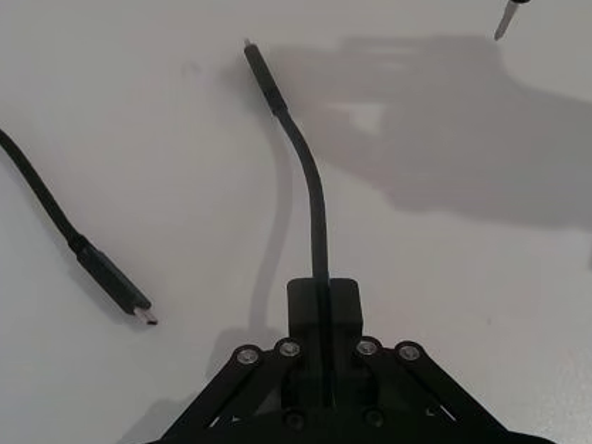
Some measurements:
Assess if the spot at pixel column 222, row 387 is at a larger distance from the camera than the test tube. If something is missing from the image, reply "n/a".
n/a
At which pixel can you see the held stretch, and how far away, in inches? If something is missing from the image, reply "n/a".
column 313, row 185, 8.1 inches
